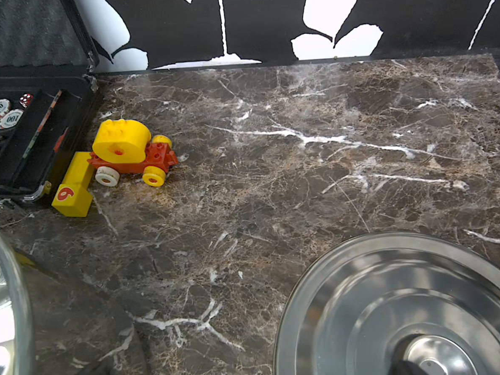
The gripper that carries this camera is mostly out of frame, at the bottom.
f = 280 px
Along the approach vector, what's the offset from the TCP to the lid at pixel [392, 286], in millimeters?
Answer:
162 mm
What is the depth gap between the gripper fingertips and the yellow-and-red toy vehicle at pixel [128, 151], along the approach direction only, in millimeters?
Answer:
269 mm
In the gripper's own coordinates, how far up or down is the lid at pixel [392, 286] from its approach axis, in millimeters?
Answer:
down: 103 mm
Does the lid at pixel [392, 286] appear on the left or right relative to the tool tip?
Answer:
right
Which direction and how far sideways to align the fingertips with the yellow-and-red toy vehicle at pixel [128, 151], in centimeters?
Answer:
left: 14.4 cm
